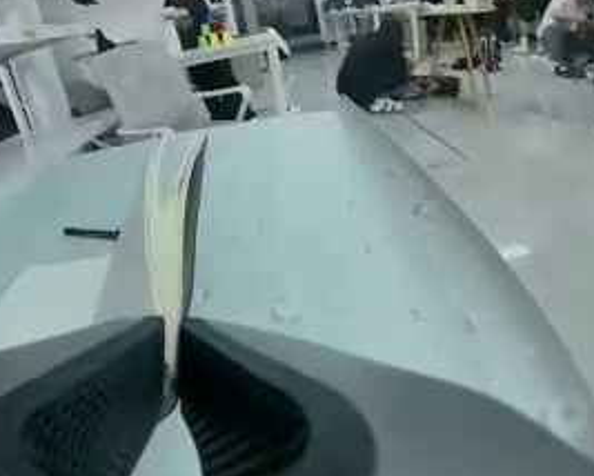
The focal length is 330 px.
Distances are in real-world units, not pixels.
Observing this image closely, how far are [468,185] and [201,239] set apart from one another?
5.296ft

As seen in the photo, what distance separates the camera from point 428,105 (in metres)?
2.594

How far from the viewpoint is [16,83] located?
1.182 m

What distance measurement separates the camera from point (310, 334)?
24.4 cm

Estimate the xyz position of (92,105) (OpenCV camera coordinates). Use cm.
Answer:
(-126.6, -81.7, 173.0)

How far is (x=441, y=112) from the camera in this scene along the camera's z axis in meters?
2.444

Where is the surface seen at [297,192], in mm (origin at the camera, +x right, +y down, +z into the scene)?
(1, -53, 405)

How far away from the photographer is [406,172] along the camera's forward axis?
36.7 centimetres

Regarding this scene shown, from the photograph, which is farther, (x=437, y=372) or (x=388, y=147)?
(x=388, y=147)

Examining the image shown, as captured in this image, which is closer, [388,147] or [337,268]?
[337,268]

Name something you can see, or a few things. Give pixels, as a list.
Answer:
- pages (167, 230)

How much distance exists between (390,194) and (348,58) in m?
2.483

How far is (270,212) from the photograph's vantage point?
1.238 feet

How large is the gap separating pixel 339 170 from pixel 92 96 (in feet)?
6.856

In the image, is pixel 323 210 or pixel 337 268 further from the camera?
pixel 323 210

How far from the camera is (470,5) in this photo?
2.024 metres

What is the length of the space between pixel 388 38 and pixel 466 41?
579 millimetres

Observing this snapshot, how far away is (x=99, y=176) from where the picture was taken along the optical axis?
511mm
